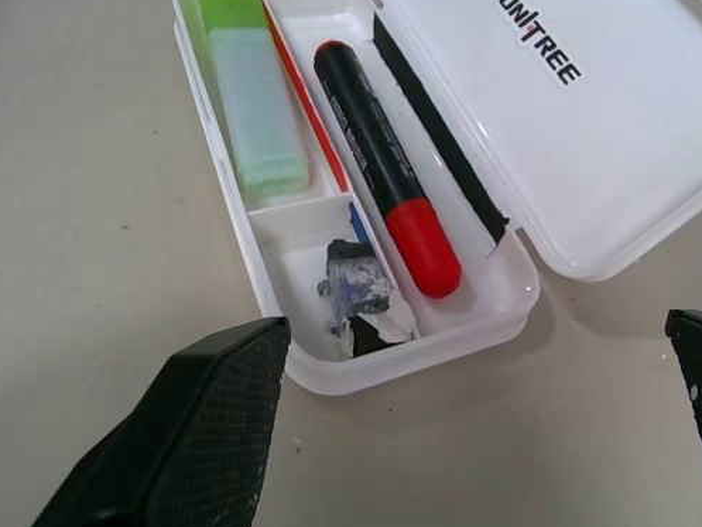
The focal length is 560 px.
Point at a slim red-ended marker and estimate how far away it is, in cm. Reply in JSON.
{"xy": [407, 212], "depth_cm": 20.1}
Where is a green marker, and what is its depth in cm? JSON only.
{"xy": [269, 151], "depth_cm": 20.9}
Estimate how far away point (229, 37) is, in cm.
23.4
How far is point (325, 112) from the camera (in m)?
0.245
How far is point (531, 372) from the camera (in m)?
0.188
